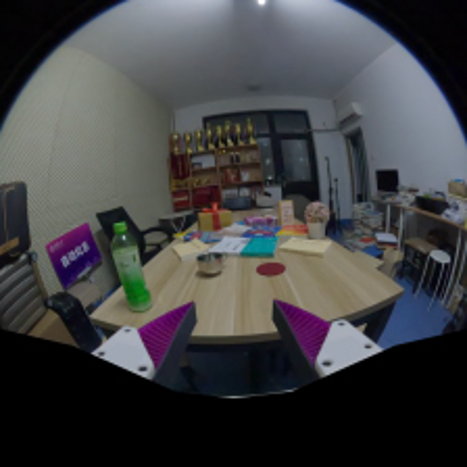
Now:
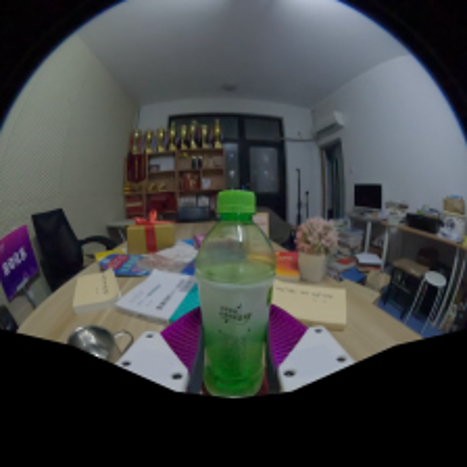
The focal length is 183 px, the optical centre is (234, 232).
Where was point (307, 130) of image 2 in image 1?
[331, 120]
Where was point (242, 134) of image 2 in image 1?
[273, 129]
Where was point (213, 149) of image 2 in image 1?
[248, 145]
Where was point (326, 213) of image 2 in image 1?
[355, 198]
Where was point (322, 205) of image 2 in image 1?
[351, 190]
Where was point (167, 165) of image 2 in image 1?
[208, 162]
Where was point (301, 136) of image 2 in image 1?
[326, 126]
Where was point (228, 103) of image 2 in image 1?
[254, 100]
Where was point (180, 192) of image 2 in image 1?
[222, 186]
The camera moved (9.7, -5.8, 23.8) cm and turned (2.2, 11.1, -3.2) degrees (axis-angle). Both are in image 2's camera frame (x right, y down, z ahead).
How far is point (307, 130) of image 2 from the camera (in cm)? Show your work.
Match in image 1: (331, 120)
Lens distortion: too large to triangulate
Depth ≈ 348.7 cm
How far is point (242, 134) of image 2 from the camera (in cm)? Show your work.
Match in image 1: (273, 129)
Lens distortion: too large to triangulate
Depth ≈ 333.8 cm
